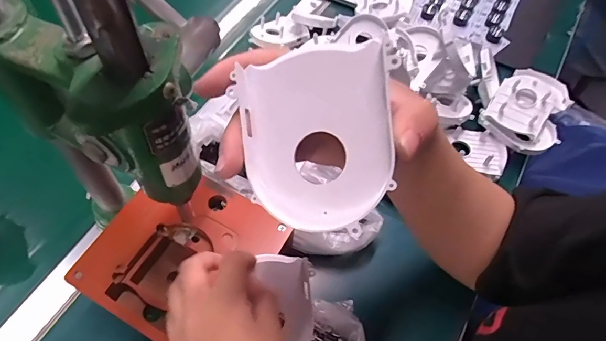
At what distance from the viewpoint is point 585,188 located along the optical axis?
0.831m

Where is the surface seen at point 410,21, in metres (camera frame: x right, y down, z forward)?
(0.142, -0.198, 0.572)

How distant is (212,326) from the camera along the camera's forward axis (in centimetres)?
23.3

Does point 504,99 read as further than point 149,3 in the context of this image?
Yes

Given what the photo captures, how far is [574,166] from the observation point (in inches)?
31.04

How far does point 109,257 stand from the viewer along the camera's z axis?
343 millimetres

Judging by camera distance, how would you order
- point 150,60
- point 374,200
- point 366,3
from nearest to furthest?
point 374,200, point 150,60, point 366,3

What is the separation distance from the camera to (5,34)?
0.708 ft

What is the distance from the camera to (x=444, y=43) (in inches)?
18.69

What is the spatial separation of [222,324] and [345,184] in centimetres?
12.3

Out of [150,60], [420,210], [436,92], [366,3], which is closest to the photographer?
[150,60]

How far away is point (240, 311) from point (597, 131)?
0.751m

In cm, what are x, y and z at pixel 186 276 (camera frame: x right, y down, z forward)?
(-8.0, 7.2, 26.2)

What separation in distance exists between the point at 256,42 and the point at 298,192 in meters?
0.423

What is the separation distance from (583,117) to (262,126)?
75.9cm

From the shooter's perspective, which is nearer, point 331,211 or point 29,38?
point 331,211

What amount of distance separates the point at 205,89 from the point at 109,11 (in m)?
0.049

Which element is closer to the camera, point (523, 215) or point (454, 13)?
point (523, 215)

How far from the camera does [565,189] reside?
0.851 metres

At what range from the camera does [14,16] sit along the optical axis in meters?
0.223

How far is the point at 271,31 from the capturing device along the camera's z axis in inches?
22.97

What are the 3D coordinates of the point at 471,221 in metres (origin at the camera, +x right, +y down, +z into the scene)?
(0.130, 0.041, 0.323)

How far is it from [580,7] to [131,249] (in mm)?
744
